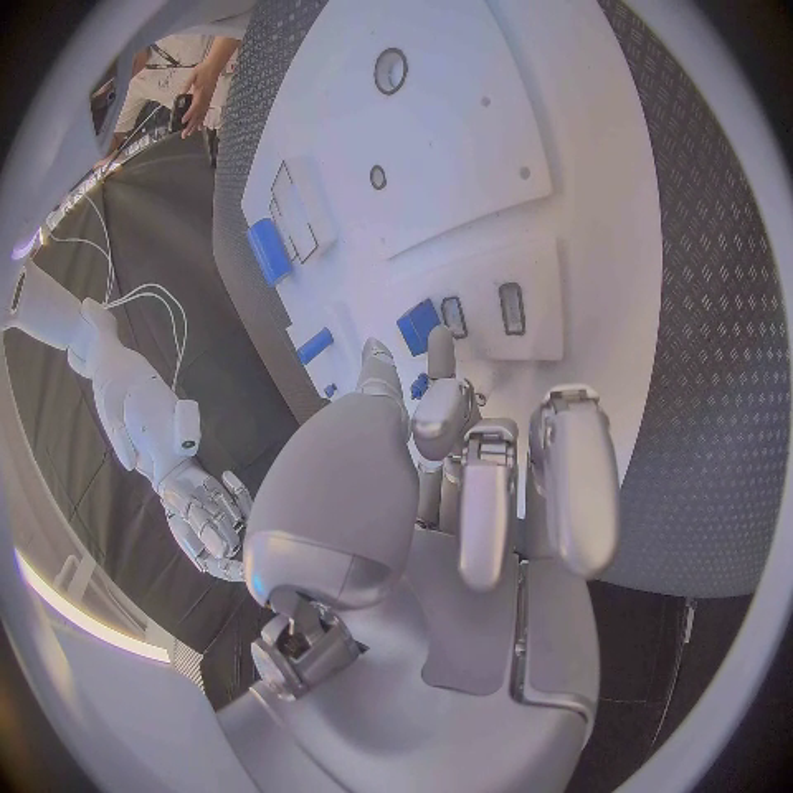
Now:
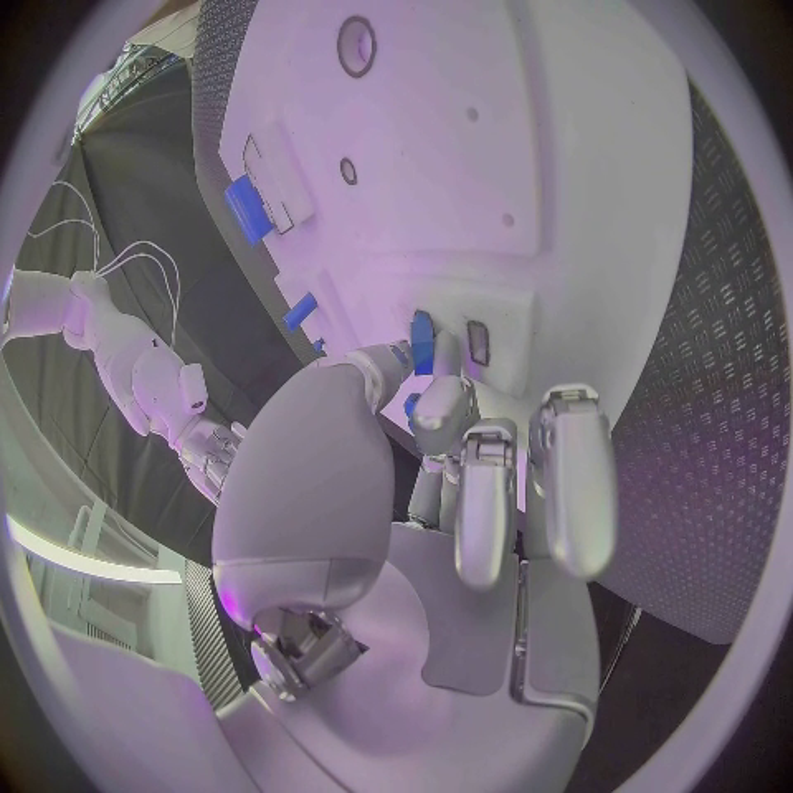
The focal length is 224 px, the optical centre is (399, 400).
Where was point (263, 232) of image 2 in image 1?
[280, 272]
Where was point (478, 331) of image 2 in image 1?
[510, 294]
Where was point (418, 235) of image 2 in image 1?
[446, 215]
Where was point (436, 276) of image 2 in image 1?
[463, 258]
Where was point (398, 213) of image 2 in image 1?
[426, 201]
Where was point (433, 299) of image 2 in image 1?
[462, 280]
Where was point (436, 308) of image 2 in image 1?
[466, 288]
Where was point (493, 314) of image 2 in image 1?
[524, 268]
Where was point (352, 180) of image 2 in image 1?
[381, 185]
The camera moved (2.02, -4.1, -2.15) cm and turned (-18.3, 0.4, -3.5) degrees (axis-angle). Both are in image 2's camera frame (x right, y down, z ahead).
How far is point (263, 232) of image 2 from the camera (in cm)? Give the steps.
Same point in image 1: (280, 272)
Lens distortion: too large to triangulate
Estimated depth ≈ 18.4 cm
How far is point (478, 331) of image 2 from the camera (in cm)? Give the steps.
Same point in image 1: (510, 294)
Lens distortion: too large to triangulate
Estimated depth ≈ 10.5 cm
